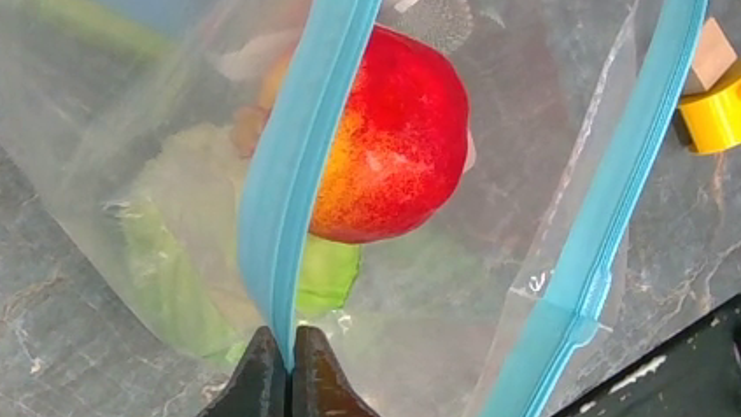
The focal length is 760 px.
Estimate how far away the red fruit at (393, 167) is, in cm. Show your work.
Physical size ≈ 6.5 cm
Opposite edges: (370, 240), (433, 49)
Apparent size = √((433 − 370)² + (240 − 49)²) = 201 px
Distance = focal length × physical size ÷ apparent size = 760 × 6.5 ÷ 201 = 24.6 cm
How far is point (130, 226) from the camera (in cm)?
33.8
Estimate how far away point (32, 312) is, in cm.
33.6
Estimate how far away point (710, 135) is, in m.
0.419
